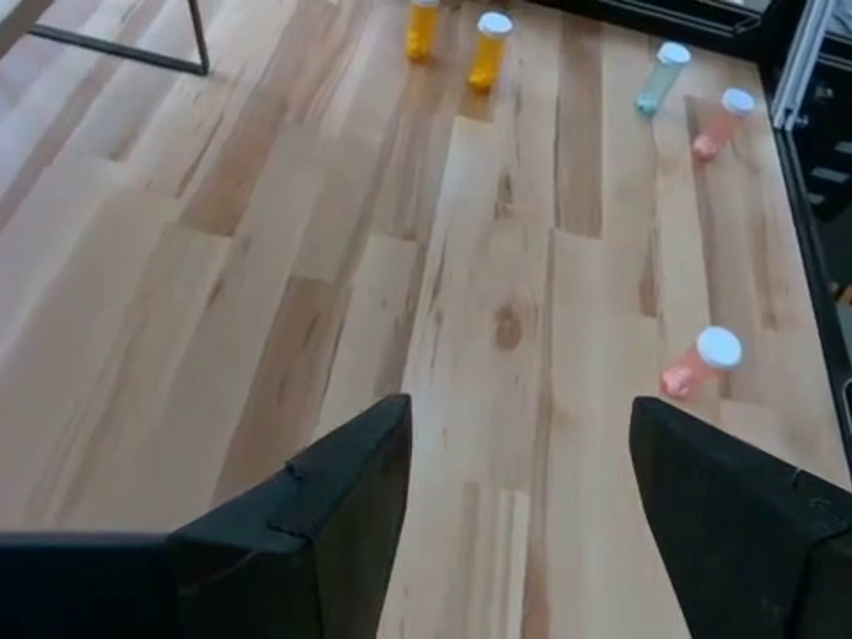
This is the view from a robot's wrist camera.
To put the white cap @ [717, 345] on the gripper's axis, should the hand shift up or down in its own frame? down
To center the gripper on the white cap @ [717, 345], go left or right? right
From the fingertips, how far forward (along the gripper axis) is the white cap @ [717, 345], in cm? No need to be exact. 23
